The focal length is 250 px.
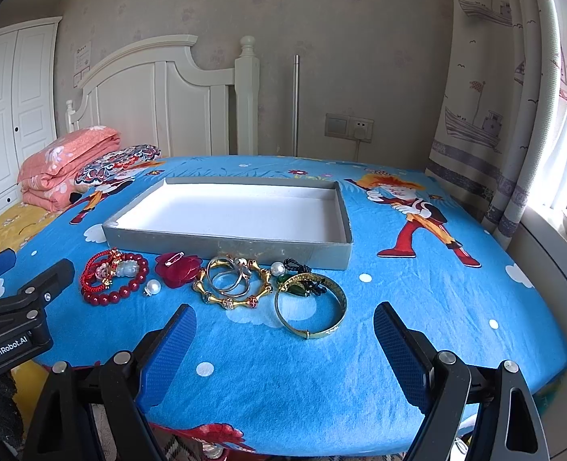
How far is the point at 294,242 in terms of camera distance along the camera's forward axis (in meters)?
0.23

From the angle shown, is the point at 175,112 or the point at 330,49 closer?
the point at 330,49

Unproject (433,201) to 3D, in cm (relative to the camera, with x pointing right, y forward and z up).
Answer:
(28.6, 41.1, 5.8)

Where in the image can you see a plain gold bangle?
(311,310)

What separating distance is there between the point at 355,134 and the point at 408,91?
263 millimetres

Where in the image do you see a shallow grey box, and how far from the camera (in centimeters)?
[244, 250], 23.5 centimeters

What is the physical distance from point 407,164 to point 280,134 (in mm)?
495

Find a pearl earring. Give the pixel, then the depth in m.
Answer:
[154,286], 0.199 m

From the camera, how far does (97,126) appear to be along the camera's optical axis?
3.114ft

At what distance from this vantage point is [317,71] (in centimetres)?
75.9

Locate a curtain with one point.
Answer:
[496, 117]

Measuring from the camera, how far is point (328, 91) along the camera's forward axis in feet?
2.58

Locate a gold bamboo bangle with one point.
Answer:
(235,298)

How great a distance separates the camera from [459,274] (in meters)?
0.23

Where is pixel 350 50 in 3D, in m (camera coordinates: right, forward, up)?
(0.234, 0.684, 0.638)

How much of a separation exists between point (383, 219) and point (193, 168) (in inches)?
16.23

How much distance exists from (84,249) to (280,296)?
27.4cm

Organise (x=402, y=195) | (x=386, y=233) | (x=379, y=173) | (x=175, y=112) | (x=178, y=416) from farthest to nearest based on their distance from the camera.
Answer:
(x=175, y=112) → (x=379, y=173) → (x=402, y=195) → (x=386, y=233) → (x=178, y=416)

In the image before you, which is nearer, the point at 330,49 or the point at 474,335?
the point at 474,335

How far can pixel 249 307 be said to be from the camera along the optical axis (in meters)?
0.19

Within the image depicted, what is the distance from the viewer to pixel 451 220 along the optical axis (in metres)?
0.35

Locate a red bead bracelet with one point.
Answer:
[119,294]

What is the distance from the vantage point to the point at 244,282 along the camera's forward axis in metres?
0.22
